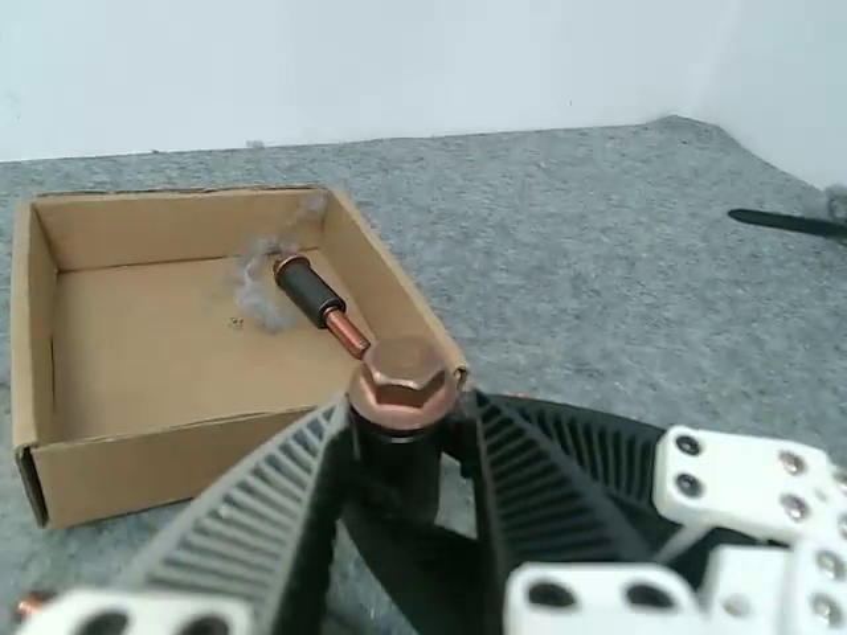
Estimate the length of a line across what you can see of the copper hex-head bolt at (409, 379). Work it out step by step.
Real size ≈ 2.1 cm
Edges: (368, 420), (438, 351)
Size in the image = sqrt((438 - 368)^2 + (420 - 351)^2) = 98 px
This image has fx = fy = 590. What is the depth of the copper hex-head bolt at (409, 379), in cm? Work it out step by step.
Distance from the camera = focal length * real size / size in the image = 590 * 2.1 / 98 = 12.6 cm
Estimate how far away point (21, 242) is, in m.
0.253
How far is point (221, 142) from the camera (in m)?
0.458
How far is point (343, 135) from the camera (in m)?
0.503
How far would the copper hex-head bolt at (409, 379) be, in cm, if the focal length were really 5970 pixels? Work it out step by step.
Distance from the camera = focal length * real size / size in the image = 5970 * 2.1 / 98 = 127.9 cm
